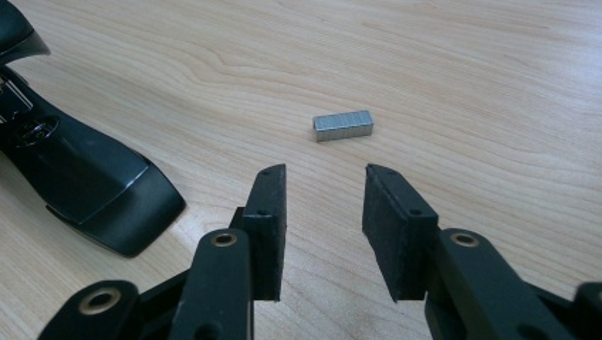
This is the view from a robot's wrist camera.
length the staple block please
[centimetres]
3.5 centimeters.
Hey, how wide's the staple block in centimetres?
1.5 centimeters.
